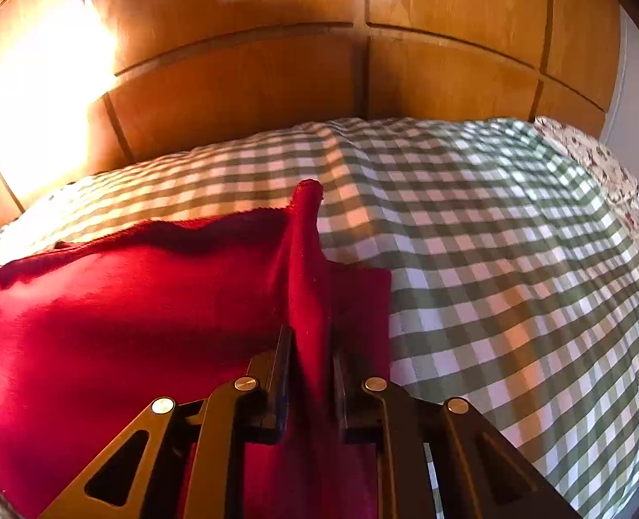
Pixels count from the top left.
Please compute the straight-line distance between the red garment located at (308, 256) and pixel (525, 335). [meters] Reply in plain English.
Looks like 0.14 meters.
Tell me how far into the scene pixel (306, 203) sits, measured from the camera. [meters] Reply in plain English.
Maybe 0.15 meters.
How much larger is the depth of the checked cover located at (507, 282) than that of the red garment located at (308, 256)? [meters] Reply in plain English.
Roughly 0.03 meters.
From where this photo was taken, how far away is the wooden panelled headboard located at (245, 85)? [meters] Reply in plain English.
Approximately 0.32 meters.
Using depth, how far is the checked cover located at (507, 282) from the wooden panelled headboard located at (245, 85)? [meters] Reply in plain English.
Estimated: 0.39 meters.
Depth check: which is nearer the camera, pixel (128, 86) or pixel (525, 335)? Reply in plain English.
Pixel (525, 335).
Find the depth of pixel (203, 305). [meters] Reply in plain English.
Its depth is about 0.13 meters.
